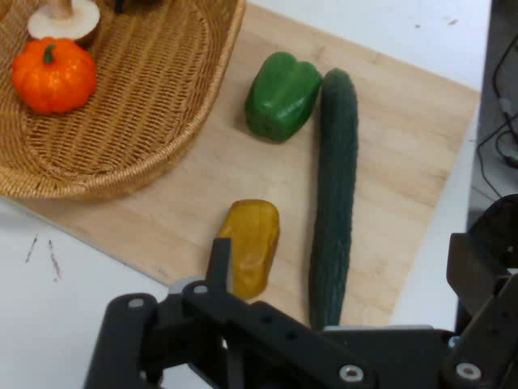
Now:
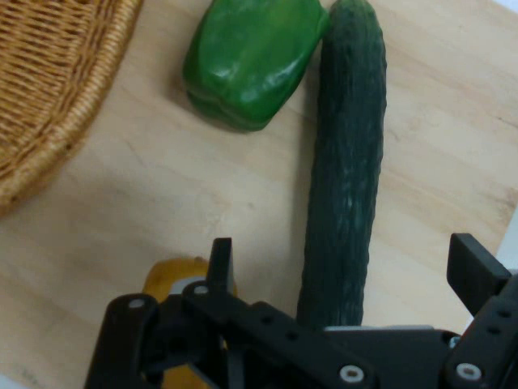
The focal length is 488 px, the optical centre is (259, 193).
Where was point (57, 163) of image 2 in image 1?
[186, 145]
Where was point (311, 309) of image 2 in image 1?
[321, 224]
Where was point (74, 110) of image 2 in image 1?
[195, 120]
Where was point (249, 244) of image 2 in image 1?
[285, 202]
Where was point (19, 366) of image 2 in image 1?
[157, 267]
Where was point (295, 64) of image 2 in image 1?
[304, 98]
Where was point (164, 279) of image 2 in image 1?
[240, 205]
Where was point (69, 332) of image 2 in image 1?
[184, 249]
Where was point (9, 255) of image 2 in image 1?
[150, 210]
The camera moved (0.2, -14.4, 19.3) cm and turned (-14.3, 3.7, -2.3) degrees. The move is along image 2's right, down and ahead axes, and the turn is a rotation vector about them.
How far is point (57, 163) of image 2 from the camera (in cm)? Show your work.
Match in image 1: (186, 145)
Lens distortion: small
Corrected for the turn = (186, 145) rotated by (14.3, -3.7, 2.3) degrees = (153, 11)
Parallax in y = 11 − 163 = -152 px
Pixels from centre = 11 − 193 = -182 px
Depth = (focal length × move down − pixels from centre × move ahead) ÷ parallax = (488 × (-14.4) − (-182) × 19.3) ÷ (-152) = (-7027.2 − (-3512.6)) ÷ (-152) = -3514.6 ÷ (-152) = 23.1 cm
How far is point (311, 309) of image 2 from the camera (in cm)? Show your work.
Match in image 1: (321, 224)
Lens distortion: small
Corrected for the turn = (321, 224) rotated by (14.3, -3.7, 2.3) degrees = (291, 103)
Parallax in y = 103 − 309 = -206 px
Pixels from centre = 103 − 193 = -90 px
Depth = (focal length × move down − pixels from centre × move ahead) ÷ parallax = (488 × (-14.4) − (-90) × 19.3) ÷ (-206) = (-7027.2 − (-1737)) ÷ (-206) = -5290.2 ÷ (-206) = 25.7 cm
